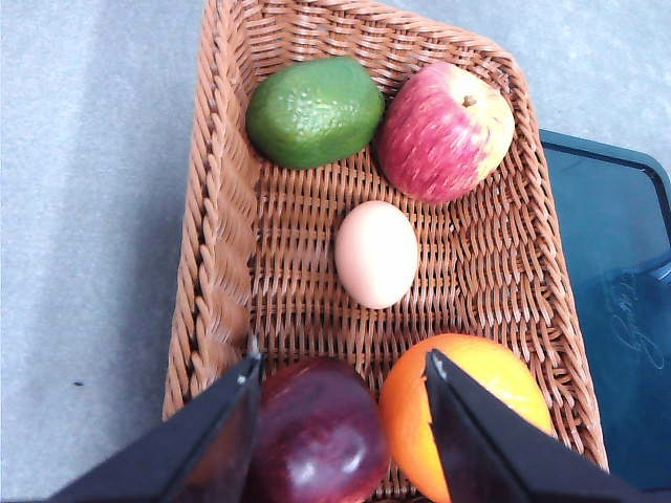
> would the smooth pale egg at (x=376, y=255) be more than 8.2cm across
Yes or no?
no
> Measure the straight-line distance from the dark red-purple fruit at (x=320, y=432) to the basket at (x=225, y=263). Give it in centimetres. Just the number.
8.1
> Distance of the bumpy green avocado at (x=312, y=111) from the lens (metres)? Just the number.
0.239
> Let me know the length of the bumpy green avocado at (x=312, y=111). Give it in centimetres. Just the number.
7.6
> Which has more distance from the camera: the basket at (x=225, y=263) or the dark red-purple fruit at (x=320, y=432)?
basket
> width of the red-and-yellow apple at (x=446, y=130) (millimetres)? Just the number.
70
